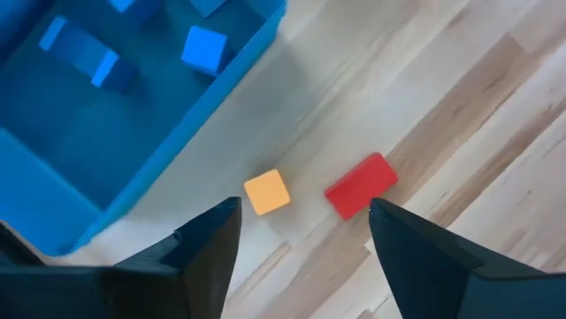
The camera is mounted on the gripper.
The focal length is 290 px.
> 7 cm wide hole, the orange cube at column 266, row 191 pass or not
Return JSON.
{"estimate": true}
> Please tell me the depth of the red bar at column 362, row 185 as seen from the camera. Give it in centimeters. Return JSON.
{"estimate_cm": 24.7}
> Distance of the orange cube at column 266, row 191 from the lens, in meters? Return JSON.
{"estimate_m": 0.231}
